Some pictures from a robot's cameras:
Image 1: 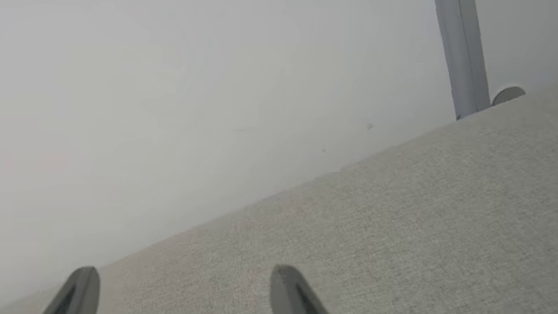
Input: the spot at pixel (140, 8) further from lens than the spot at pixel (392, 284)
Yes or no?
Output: yes
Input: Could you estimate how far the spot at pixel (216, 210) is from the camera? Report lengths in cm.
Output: 57.8cm
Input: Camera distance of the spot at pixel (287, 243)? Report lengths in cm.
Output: 34.6cm
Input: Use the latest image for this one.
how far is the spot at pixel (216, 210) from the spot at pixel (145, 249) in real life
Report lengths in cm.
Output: 16.9cm
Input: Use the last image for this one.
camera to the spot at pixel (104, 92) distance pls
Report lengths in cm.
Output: 49.0cm
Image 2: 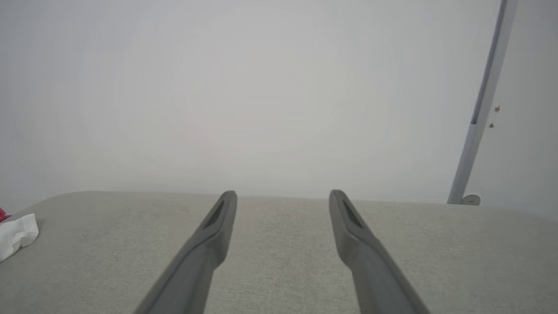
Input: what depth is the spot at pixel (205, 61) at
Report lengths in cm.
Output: 47.0cm
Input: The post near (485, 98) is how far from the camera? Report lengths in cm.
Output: 47.7cm
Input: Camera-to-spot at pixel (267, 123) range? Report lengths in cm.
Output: 50.3cm
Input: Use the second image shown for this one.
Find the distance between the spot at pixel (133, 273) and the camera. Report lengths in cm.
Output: 29.9cm
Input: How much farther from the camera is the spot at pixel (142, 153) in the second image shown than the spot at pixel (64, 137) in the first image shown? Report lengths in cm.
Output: 8.1cm
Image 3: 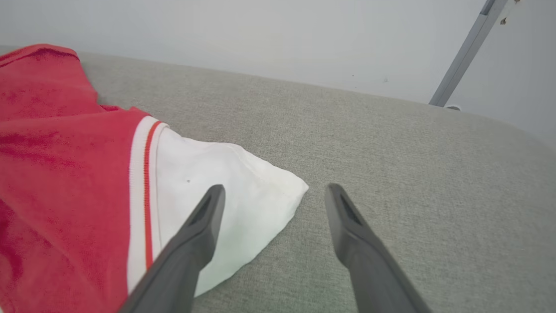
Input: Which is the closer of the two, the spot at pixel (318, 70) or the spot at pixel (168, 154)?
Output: the spot at pixel (168, 154)
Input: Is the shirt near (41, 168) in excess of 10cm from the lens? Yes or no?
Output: yes
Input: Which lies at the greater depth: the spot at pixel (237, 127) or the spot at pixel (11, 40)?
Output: the spot at pixel (11, 40)
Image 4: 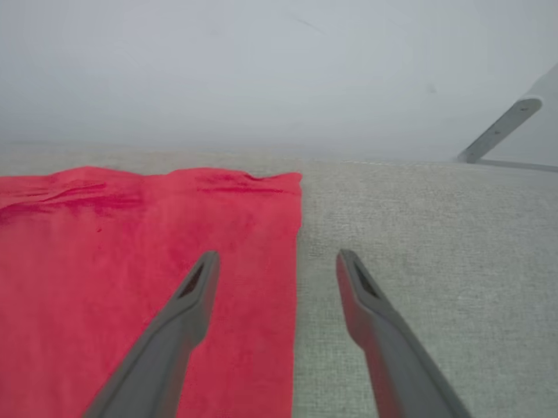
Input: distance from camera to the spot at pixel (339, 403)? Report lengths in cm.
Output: 17.2cm
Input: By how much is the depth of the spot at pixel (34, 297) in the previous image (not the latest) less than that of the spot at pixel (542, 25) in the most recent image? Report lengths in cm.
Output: 8.4cm
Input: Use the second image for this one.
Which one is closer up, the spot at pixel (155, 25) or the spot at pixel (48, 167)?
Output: the spot at pixel (155, 25)
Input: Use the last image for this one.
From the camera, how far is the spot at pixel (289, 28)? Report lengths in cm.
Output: 21.9cm
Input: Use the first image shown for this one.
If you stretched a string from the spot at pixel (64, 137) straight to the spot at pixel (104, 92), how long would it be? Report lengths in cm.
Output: 8.1cm
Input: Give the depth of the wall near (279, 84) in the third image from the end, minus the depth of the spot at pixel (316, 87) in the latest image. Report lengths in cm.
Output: 19.5cm
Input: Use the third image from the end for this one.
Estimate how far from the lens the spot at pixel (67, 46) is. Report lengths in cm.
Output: 49.4cm
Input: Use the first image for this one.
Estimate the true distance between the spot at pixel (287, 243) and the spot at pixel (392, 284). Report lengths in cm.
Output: 9.2cm
